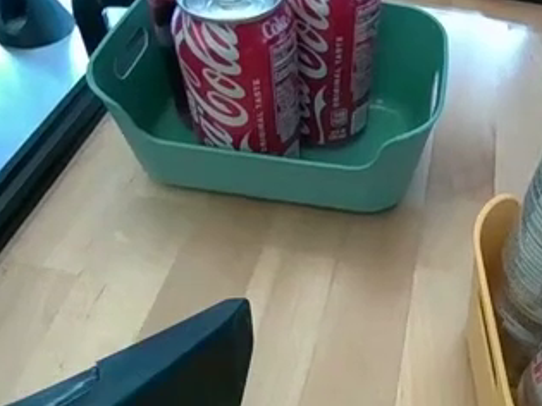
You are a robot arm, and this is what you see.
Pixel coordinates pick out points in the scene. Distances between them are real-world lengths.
Between point (312, 49) and point (253, 267), how far is it? Tell me briefly.
Answer: ~0.135 m
How far is point (312, 49) from me, looking through this camera? Answer in a sentence.
Answer: Point (312, 49) sits about 0.338 m away.
Judging from the image, how far is point (484, 186) from point (152, 0)? Answer in a sentence.
Answer: It's about 0.246 m.
Please tell me whether point (197, 7) or point (484, 186) is farther from the camera. Answer in a sentence.
Answer: I think point (484, 186).
Tell me the distance from the viewpoint to point (303, 31). Tell me briefly.
Answer: Depth: 0.332 m.
depth from camera for point (253, 267)
Answer in a sentence.
Answer: Point (253, 267) sits about 0.340 m away.
